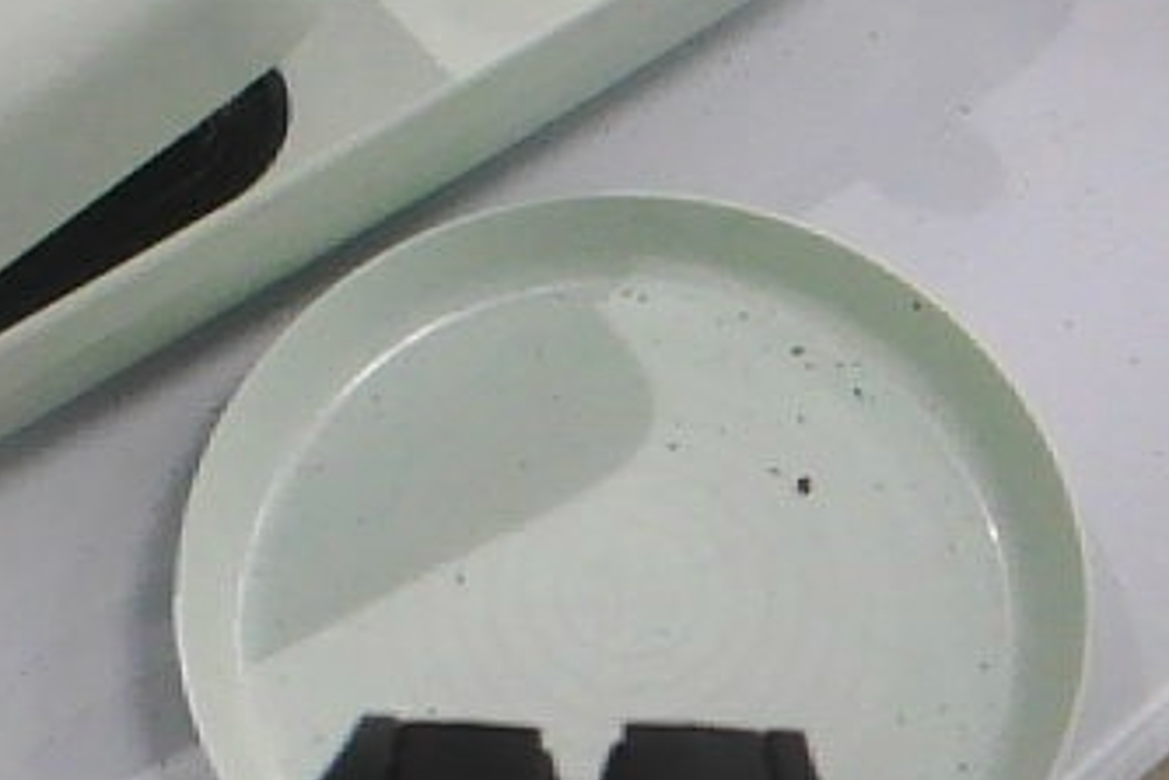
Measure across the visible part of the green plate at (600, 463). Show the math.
Real size ≈ 18.5 cm
Edges: (199, 470), (1084, 615)
Apparent size = sqrt((1084 - 199)^2 + (615 - 470)^2) = 897 px
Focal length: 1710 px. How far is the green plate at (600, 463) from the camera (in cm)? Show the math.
Depth = focal length * real size / apparent size = 1710 * 18.5 / 897 = 35.3 cm
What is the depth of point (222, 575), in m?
0.356
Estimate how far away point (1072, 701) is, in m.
0.338
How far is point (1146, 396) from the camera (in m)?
0.394
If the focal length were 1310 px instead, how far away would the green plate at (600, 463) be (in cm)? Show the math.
Depth = focal length * real size / apparent size = 1310 * 18.5 / 897 = 27.0 cm
